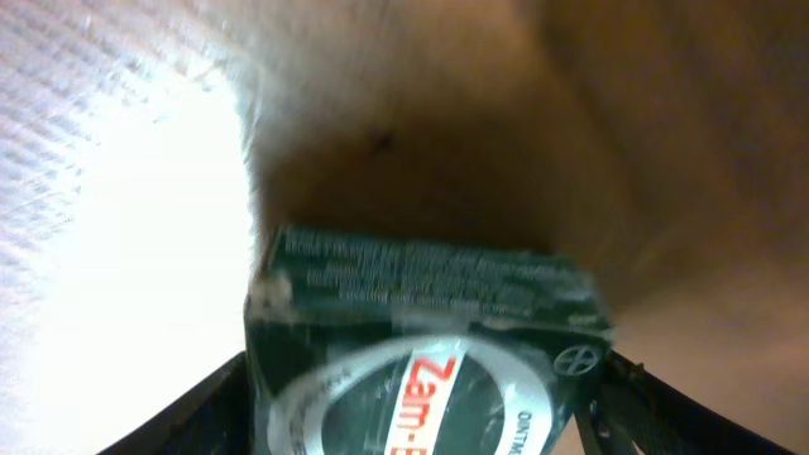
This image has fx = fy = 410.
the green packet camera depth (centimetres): 6.8
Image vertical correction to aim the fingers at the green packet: up
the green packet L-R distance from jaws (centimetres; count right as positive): 0.5
